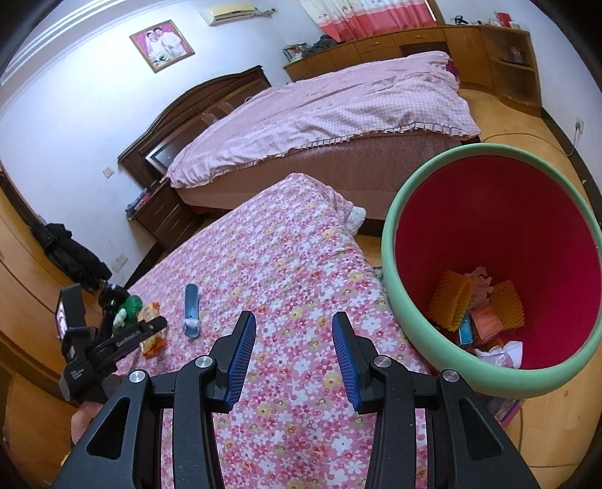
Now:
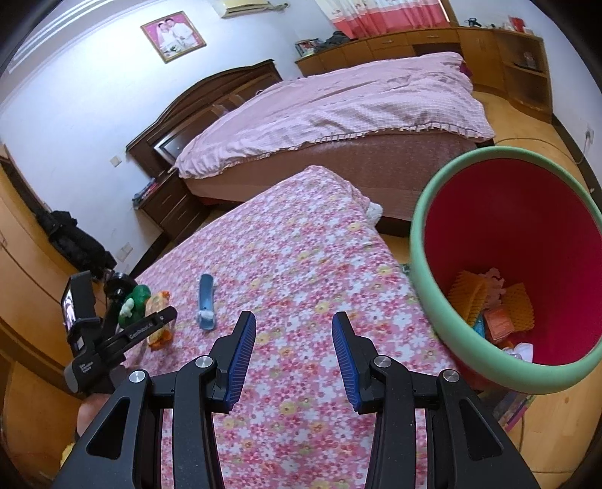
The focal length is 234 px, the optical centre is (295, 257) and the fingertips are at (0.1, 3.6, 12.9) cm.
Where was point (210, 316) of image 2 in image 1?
[195, 324]
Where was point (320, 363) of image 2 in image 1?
[293, 367]
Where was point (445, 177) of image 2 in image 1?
[420, 177]
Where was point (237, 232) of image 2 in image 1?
[221, 242]
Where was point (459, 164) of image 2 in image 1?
[436, 164]
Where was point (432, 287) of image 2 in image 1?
[399, 291]
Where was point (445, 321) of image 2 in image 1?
[413, 326]
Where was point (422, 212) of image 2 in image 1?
[394, 216]
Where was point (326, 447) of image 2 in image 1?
[299, 448]
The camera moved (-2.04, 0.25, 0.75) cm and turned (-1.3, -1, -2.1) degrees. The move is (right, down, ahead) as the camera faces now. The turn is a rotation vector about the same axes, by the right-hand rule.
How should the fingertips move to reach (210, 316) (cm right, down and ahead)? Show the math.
In image 1: (195, 324)
Lens distortion: too large to triangulate
Estimated depth ≈ 23.7 cm
Right of the camera ≈ -9.3 cm
Down from the camera ≈ 6.5 cm
Offset = (right, down, depth) - fingertips = (-9.3, 6.5, 23.7) - (0.1, 3.6, 12.9) = (-9.4, 2.9, 10.8) cm
Is that point where the fingertips would close? no
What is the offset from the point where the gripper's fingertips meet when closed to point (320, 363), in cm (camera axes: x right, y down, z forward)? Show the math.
In image 1: (293, 367)
Lens distortion: too large to triangulate
Estimated depth ≈ 16.1 cm
Right of the camera ≈ 1.8 cm
Down from the camera ≈ 8.0 cm
Offset = (right, down, depth) - fingertips = (1.8, 8.0, 16.1) - (0.1, 3.6, 12.9) = (1.7, 4.4, 3.2) cm
Is that point where the fingertips would close? no
